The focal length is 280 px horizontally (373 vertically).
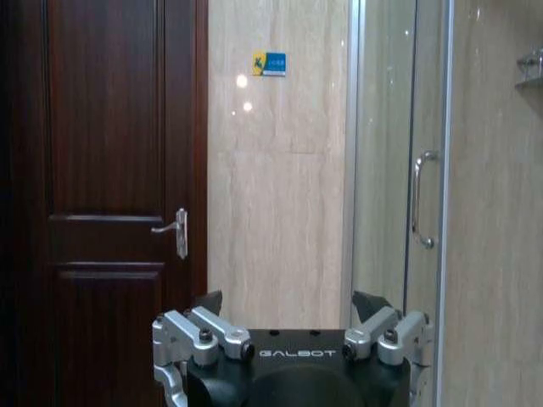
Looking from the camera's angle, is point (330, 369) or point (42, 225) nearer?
point (330, 369)

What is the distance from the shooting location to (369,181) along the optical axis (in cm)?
102.6

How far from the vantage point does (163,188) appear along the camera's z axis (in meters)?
1.07

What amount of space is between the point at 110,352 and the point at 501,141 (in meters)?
1.68

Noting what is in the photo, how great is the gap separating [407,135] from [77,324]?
1.26 m

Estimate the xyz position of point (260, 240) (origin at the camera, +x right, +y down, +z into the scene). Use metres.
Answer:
(-0.055, 0.092, 1.011)

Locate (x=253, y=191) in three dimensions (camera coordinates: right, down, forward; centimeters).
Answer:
(-8.3, -4.4, 100.4)

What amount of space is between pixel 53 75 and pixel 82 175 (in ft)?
0.97

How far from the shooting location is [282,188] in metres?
1.01

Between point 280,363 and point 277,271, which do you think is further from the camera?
point 277,271

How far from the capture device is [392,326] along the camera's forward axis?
0.15 metres

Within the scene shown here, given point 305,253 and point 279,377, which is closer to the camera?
point 279,377

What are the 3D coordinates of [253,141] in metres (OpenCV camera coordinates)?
(-0.082, -0.180, 0.999)

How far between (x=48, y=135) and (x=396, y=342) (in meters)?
1.31

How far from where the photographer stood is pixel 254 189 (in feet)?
3.29

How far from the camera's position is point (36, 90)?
1.02 meters

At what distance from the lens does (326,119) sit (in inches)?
40.10

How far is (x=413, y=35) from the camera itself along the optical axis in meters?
0.64

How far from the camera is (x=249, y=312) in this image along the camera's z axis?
1015 millimetres

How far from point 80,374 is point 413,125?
4.414ft

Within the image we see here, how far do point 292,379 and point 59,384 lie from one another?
1.37 meters
